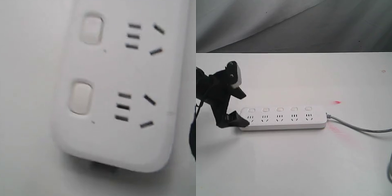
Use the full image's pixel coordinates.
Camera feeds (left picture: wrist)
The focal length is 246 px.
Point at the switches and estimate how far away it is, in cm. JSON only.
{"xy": [80, 97], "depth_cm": 14.8}
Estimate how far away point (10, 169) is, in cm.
17.5
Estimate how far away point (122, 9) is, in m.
0.159
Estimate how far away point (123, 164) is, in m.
0.138
